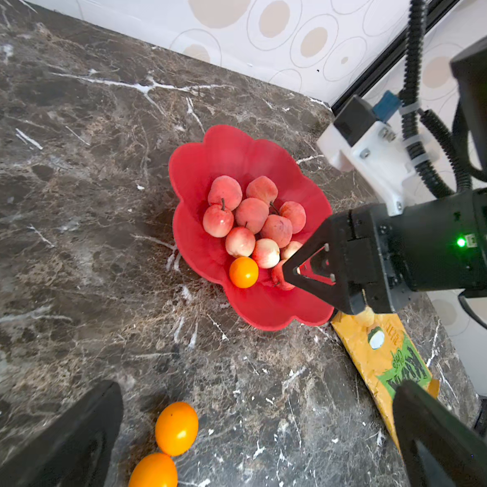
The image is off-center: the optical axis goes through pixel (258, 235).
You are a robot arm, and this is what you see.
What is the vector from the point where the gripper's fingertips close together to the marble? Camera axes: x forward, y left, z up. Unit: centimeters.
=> 12.4, 17.6, 1.1
